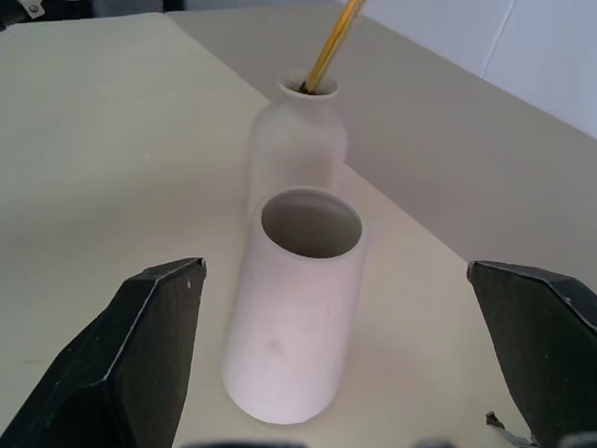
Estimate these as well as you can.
1. Any idea how far the spot at 276,311 is from the spot at 141,311 (millimetres)? No need to be exact. Answer in JSON.
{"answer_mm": 145}
2. Along the viewing direction, how far away is the spot at 276,311 (millimetres)? No need to be exact. Answer in JSON.
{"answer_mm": 210}
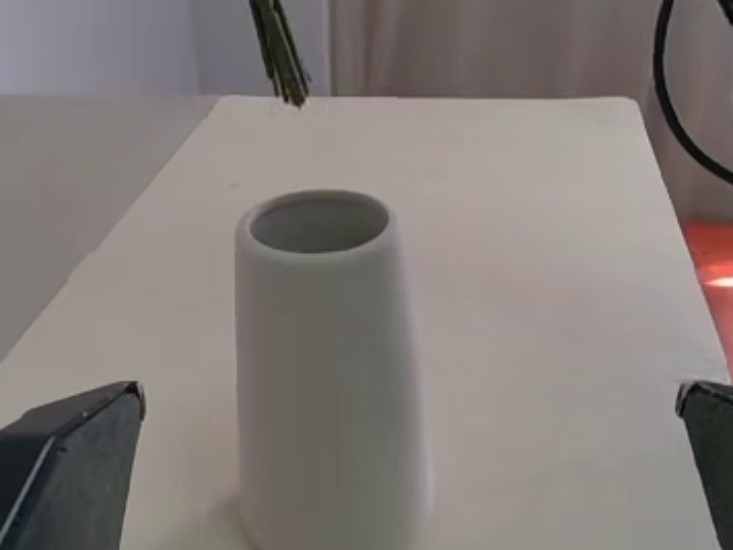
3. Any idea how far the spot at 489,495 is from the spot at 419,503 (millimetres)? No need to be exact. Answer in JSON.
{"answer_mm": 41}
4. Along the viewing direction, how far away is the spot at 598,392 (millimetres)? No need to be exact. Answer in JSON.
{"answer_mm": 409}
